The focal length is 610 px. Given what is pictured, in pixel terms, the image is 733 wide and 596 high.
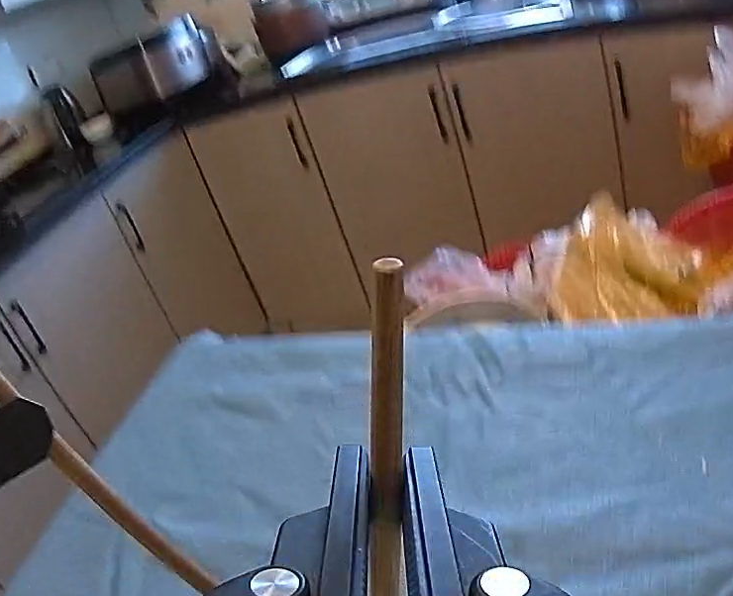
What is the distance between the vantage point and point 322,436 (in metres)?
0.46

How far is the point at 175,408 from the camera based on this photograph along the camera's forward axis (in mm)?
538

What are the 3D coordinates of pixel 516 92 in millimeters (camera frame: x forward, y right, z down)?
(1261, 329, -454)

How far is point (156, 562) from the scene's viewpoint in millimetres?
390

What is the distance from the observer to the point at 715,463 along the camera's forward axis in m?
0.33

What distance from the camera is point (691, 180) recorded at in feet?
4.07

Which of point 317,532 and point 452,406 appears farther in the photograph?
point 452,406

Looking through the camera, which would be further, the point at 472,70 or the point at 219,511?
the point at 472,70

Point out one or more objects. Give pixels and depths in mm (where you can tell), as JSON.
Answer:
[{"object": "wooden chopstick", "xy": [383, 375]}, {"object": "blue cloth", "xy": [634, 445], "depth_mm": 361}]

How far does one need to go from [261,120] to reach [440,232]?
0.54 metres

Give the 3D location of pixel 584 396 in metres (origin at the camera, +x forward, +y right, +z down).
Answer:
(0.410, 0.155, 0.070)

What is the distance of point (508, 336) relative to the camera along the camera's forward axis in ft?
1.60

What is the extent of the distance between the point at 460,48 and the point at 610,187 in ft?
1.55

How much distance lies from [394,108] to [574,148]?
0.42 m

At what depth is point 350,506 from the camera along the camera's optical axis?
9.5 centimetres

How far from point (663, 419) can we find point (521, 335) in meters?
0.14

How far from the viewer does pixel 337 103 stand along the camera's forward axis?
1401 mm

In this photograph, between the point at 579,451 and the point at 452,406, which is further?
the point at 452,406
